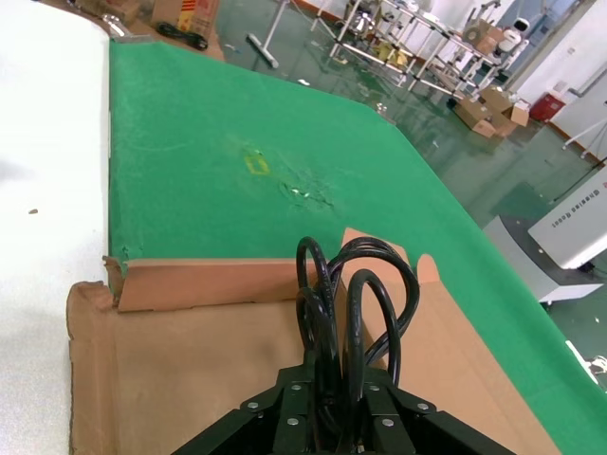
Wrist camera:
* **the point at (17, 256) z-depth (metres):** 0.28
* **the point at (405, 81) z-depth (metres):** 4.56
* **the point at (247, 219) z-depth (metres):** 0.41
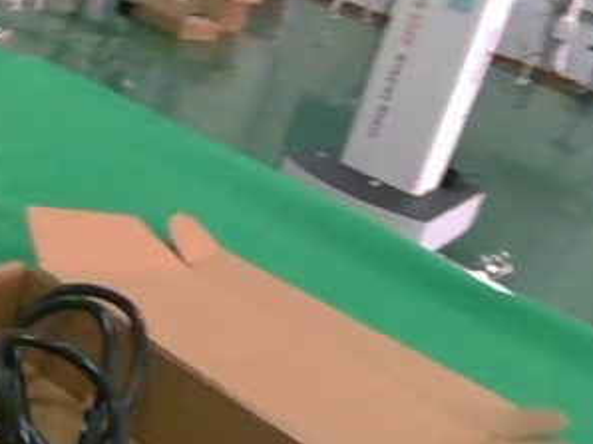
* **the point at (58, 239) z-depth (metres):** 0.44
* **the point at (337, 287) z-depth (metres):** 0.61
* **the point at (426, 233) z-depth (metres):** 2.36
